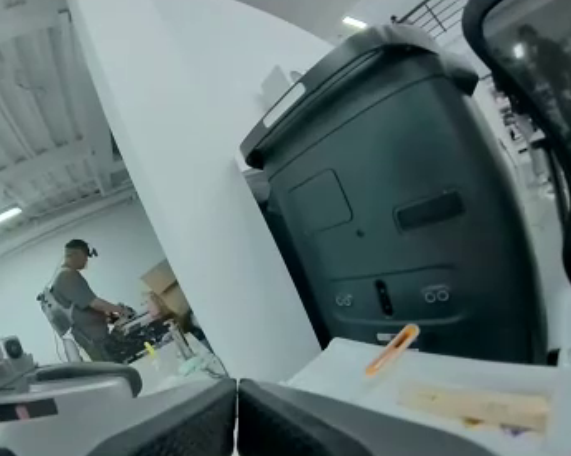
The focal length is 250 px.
Input: Find the distance between the spot at pixel <47, 225> and the camera. (in m) Leave out the unit.
Output: 2.70
Input: Find the distance between the spot at pixel <272, 76> and the camera. (in m) Leave out the unit.
Output: 1.82
Input: Find the distance between the spot at pixel <270, 179> and the camera. (in m) Leave out the unit.
Output: 0.70
Input: Find the distance between the spot at pixel <214, 58> and the camera. (in m) Leave out the unit.
Output: 1.70
Input: Find the distance between the spot at pixel <305, 40> and the camera. (in m) Leave out the unit.
Output: 2.47
Input: Find the distance between the spot at pixel <47, 332> and the camera. (in m) Leave out the unit.
Output: 2.32
Input: Compute the depth of the spot at pixel <234, 35> in camera coordinates. (in m) Leave out the unit.
Output: 1.86
Input: dist the spot at pixel <47, 225> to the spot at pixel <234, 35>? (in m) Leave out the unit.
Output: 3.56
